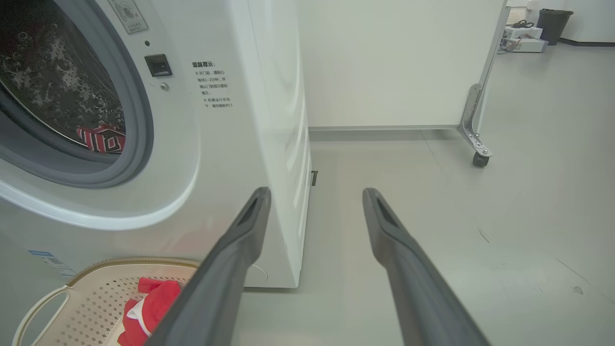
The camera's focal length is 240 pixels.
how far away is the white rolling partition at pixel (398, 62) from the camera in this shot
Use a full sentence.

In camera coordinates, the white rolling partition at pixel (398, 62) has a depth of 74.0 cm.

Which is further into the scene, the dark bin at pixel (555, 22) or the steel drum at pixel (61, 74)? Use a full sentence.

When the dark bin at pixel (555, 22) and the steel drum at pixel (61, 74) are compared by camera distance, the farther is the dark bin.

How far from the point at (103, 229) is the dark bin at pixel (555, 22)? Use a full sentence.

Taking depth into account, the dark bin at pixel (555, 22) and the point at (103, 229) are 306.7 cm apart.

